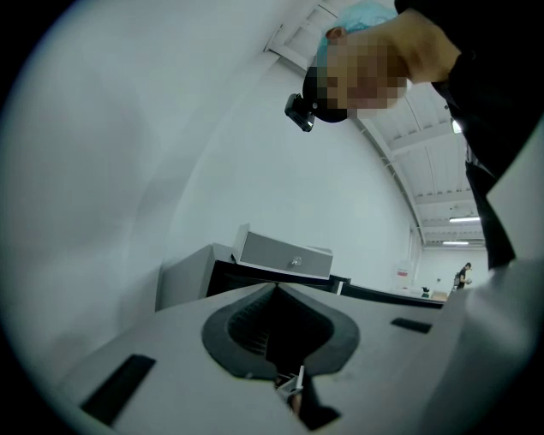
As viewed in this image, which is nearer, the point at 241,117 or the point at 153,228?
the point at 153,228

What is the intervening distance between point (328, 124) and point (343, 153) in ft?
0.92

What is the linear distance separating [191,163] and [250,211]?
0.33 m

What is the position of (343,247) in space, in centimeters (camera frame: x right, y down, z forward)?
(56.4, 23.3, 92.4)

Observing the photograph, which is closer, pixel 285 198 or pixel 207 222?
pixel 207 222

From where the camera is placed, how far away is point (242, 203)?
1.897ft

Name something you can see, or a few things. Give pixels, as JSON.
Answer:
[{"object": "white wall", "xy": [127, 169]}]

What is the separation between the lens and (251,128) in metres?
0.60

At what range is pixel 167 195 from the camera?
405 mm

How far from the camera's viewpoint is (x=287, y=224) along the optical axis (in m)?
0.69

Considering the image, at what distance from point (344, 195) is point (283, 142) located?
0.63 m

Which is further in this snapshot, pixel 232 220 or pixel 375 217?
pixel 375 217

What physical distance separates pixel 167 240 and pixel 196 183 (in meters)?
0.25

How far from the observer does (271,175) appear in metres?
0.65

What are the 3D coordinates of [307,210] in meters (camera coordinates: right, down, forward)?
(0.216, -0.044, 0.758)

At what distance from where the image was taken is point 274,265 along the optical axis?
26.2 cm

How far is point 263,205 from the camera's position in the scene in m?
0.63

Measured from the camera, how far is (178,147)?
417 millimetres
